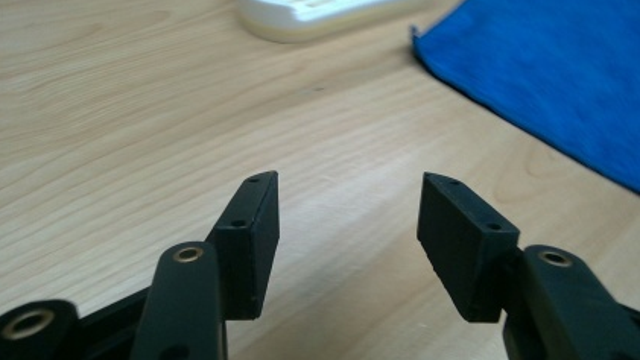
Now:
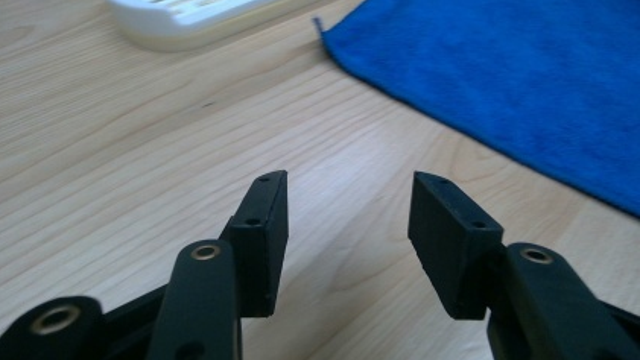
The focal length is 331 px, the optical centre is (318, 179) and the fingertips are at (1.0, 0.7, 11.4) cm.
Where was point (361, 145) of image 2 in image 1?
[448, 137]
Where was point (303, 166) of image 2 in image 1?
[390, 154]
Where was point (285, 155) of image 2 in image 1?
[377, 141]
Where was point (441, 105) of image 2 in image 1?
[518, 111]
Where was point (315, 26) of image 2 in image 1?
[408, 33]
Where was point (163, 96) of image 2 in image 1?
[280, 78]
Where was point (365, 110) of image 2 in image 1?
[451, 108]
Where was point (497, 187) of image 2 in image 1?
[566, 188]
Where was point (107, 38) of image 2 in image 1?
[229, 26]
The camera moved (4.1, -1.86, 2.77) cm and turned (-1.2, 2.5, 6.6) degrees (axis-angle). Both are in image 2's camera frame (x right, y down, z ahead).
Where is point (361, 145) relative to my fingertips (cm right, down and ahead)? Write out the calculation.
In image 1: (448, 137)
Lens distortion: small
With the camera's turn undone = (448, 137) rotated by (1.2, -2.5, -6.6) degrees = (426, 117)
Parallax in x = 426 - 361 = 65 px
Pixels from centre = 426 - 318 = 108 px
Depth = (focal length × move right - pixels from centre × move ahead) / parallax = (331 × 4.1 - 108 × 2.77) / 65 = (1357.1 - 299.16) / 65 = 1057.94 / 65 = 16.3 cm
Right of the camera = (x - centre x) × depth / focal length = (361 - 318) × 16.3 / 331 = 2.1 cm
Down from the camera = (y - centre y) × depth / focal length = (145 - 179) × 16.3 / 331 = -1.7 cm
Offset = (right, down, depth) - fingertips = (2.1, -1.7, 16.3) - (1.0, 0.7, 11.4) = (1.1, -2.4, 4.9) cm
Would closing now pinch that exact spot? no
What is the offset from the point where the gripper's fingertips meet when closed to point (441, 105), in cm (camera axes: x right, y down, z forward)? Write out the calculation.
In image 1: (518, 111)
Lens distortion: small
With the camera's turn undone = (518, 111) rotated by (1.2, -2.5, -6.6) degrees = (491, 84)
Parallax in x = 491 - 441 = 50 px
Pixels from centre = 491 - 318 = 173 px
Depth = (focal length × move right - pixels from centre × move ahead) / parallax = (331 × 4.1 - 173 × 2.77) / 50 = (1357.1 - 479.21) / 50 = 877.89 / 50 = 17.6 cm
Right of the camera = (x - centre x) × depth / focal length = (441 - 318) × 17.6 / 331 = 6.5 cm
Down from the camera = (y - centre y) × depth / focal length = (105 - 179) × 17.6 / 331 = -3.9 cm
Offset = (right, down, depth) - fingertips = (6.5, -3.9, 17.6) - (1.0, 0.7, 11.4) = (5.5, -4.6, 6.2) cm
Would closing now pinch that exact spot? no
